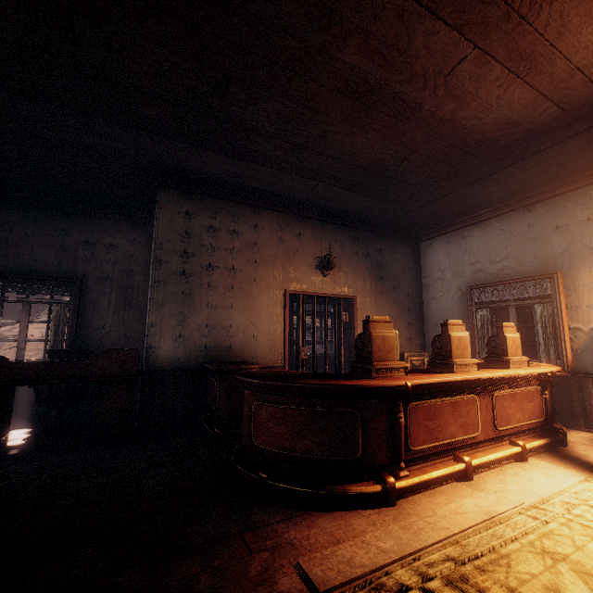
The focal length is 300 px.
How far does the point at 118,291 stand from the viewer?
6004mm

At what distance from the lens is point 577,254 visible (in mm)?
4703

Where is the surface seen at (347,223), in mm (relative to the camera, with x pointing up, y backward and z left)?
(1548, -6309, -1094)

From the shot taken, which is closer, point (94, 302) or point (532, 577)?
point (532, 577)

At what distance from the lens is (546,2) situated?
2299 mm

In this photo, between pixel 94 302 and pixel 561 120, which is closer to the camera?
pixel 561 120

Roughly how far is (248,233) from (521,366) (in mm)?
4613

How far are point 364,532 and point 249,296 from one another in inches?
148

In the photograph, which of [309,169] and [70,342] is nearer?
[309,169]

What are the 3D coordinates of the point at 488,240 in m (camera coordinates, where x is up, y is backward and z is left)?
(1.12, -5.95, -3.86)

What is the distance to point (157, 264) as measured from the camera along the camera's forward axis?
15.0ft

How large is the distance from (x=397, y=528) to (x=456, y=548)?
0.37 m

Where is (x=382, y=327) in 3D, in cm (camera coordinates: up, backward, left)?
(-31, -301, -87)

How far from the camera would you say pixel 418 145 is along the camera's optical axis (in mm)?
3996

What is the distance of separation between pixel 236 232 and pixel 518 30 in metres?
4.16

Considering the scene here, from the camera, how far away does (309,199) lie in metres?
5.59

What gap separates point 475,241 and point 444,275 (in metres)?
0.97

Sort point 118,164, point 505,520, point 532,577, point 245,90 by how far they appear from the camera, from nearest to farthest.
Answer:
point 532,577 < point 505,520 < point 245,90 < point 118,164

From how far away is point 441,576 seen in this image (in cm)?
167

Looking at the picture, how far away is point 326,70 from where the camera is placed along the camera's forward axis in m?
2.90

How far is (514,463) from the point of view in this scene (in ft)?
10.8

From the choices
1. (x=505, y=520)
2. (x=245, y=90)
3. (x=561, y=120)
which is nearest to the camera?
(x=505, y=520)

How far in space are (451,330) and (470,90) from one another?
2593 millimetres
